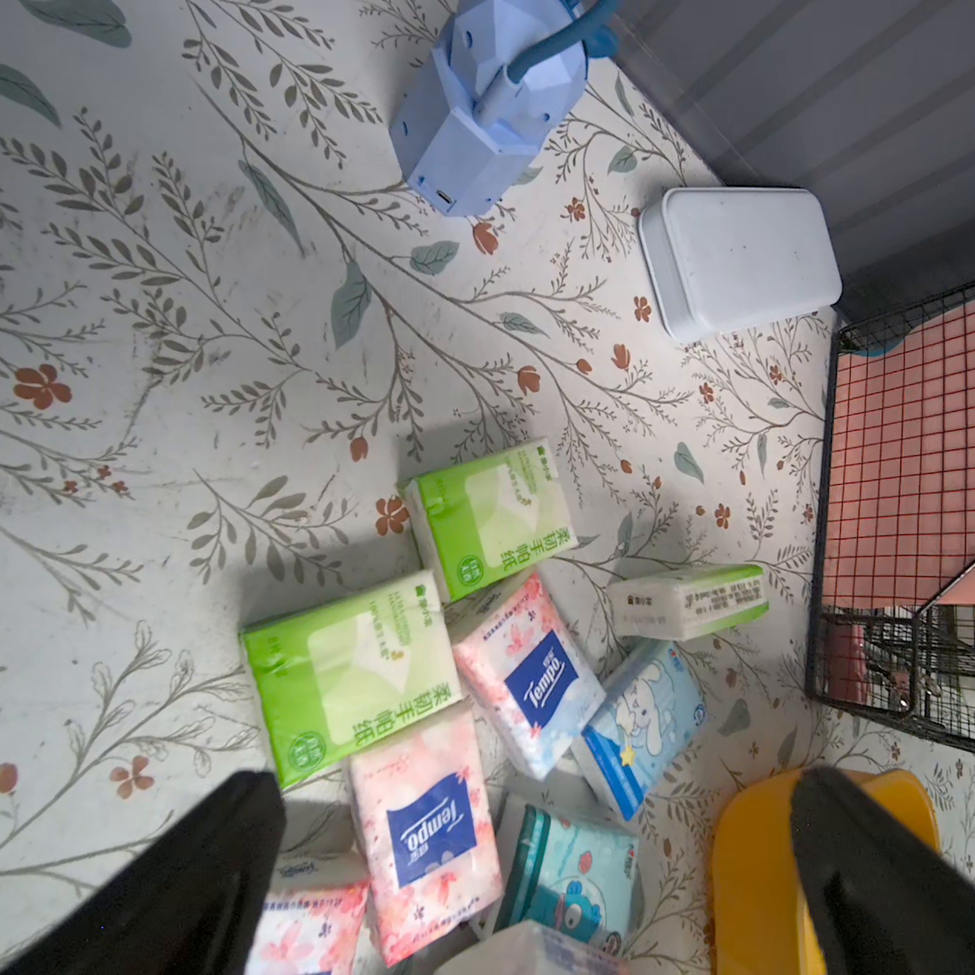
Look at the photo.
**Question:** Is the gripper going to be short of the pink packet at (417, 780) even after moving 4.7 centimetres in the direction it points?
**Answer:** Yes

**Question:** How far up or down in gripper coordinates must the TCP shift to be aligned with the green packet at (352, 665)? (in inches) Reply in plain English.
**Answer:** The up/down move of the end effector in its own frame that lines it up with the green packet at (352, 665) is 2.3 inches down.

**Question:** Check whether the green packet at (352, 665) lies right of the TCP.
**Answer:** No

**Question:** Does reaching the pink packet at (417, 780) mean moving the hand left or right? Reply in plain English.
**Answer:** Aligning the TCP with the pink packet at (417, 780) requires a shift to the left.

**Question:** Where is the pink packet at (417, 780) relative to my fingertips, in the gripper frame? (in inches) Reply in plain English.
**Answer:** The fingertips will meet the pink packet at (417, 780) after a gripper-frame move of 1.7 inches left, 4.0 inches down and 3.1 inches forward.

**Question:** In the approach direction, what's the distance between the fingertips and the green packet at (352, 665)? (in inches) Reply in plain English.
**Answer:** In the pointing direction, the distance still to close between the jaws and the green packet at (352, 665) is 3.6 inches.

